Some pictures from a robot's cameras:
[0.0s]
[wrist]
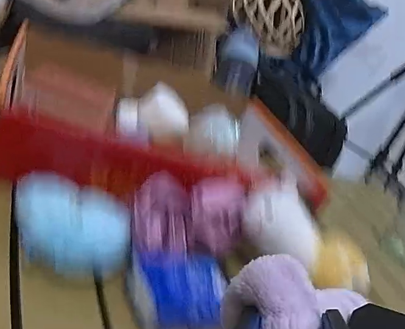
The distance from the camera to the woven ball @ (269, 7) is 0.998 metres.
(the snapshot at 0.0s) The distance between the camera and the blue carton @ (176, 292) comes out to 0.283 metres.
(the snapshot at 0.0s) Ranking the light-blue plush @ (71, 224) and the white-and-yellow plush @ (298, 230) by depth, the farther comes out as the white-and-yellow plush.
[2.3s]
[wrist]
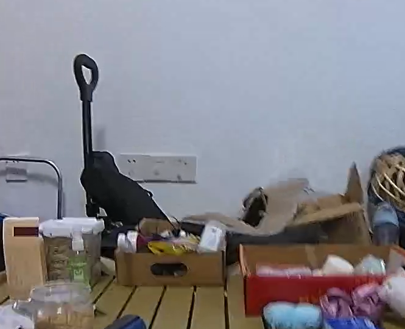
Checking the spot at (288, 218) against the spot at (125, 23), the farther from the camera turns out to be the spot at (125, 23).
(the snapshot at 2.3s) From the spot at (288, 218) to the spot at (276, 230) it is 0.059 metres.
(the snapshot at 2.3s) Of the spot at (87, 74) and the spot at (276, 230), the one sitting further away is the spot at (87, 74).
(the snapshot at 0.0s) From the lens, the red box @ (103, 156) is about 0.350 metres away.
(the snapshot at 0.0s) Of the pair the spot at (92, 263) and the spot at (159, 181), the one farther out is the spot at (159, 181).
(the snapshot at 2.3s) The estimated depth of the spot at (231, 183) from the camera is 1.476 metres.
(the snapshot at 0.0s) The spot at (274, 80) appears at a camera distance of 0.765 metres.
